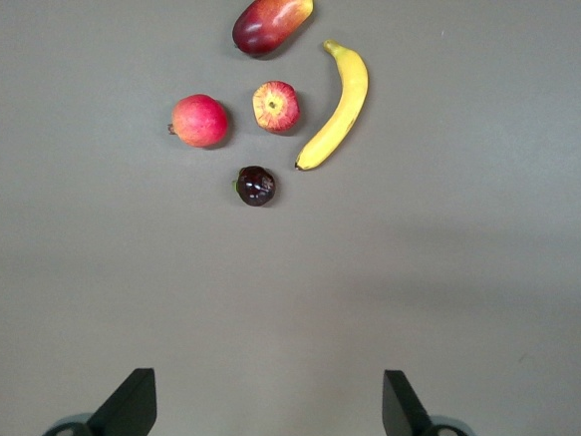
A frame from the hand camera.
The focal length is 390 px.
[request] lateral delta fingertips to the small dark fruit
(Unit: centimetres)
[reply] Left: 4.5 cm.
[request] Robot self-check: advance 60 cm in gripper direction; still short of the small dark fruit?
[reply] No.
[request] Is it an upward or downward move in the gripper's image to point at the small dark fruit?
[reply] Up.
